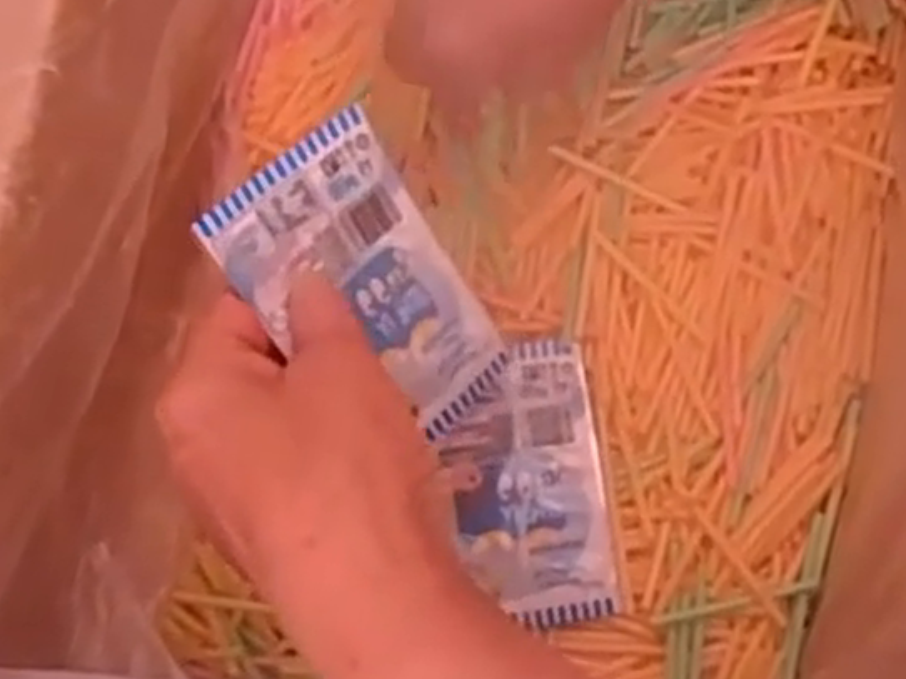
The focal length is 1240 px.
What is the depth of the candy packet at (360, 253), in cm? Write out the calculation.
Edge pixels: (270, 161), (450, 430)
True size ≈ 10.2 cm
Size in the image = √((450 − 270)² + (430 − 161)²) = 324 px
Distance from the camera = focal length × true size ÷ size in the image = 1240 × 10.2 ÷ 324 = 39.0 cm
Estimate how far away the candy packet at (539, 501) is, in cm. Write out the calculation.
Edge pixels: (510, 343), (565, 628)
True size ≈ 10.7 cm
Size in the image = √((565 − 510)² + (628 − 343)²) = 290 px
Distance from the camera = focal length × true size ÷ size in the image = 1240 × 10.7 ÷ 290 = 45.8 cm
